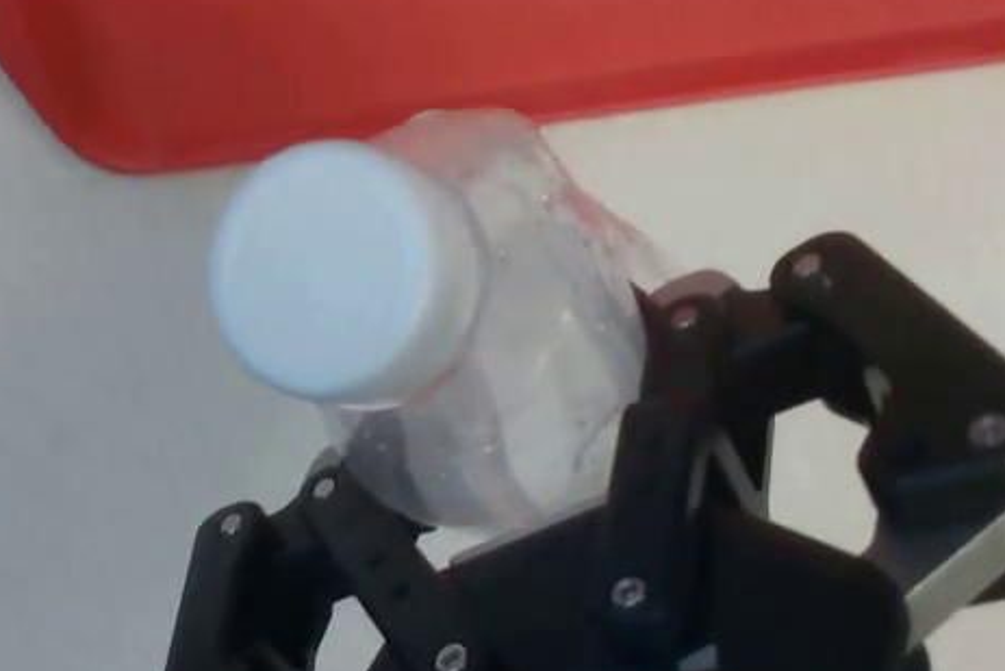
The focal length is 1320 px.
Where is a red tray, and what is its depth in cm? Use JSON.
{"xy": [157, 68], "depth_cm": 44.2}
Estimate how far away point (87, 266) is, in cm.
49.1
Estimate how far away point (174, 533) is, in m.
0.57
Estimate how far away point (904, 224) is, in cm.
48.7
